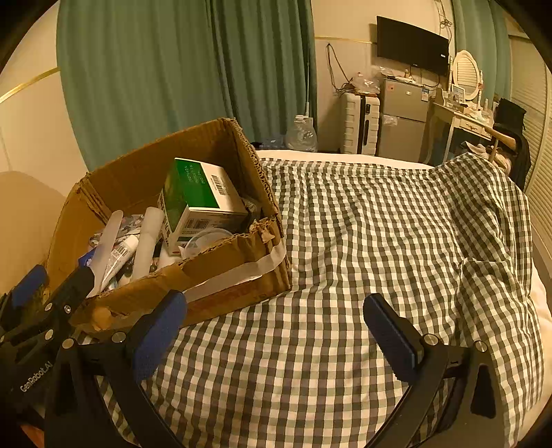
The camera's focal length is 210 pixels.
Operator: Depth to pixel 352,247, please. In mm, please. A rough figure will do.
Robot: 296
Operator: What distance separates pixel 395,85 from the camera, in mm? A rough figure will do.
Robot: 1123
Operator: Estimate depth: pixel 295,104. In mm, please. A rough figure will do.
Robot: 1795
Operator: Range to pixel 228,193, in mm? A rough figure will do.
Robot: 249
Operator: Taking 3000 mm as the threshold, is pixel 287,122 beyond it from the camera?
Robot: no
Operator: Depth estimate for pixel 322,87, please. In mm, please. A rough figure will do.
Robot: 1591
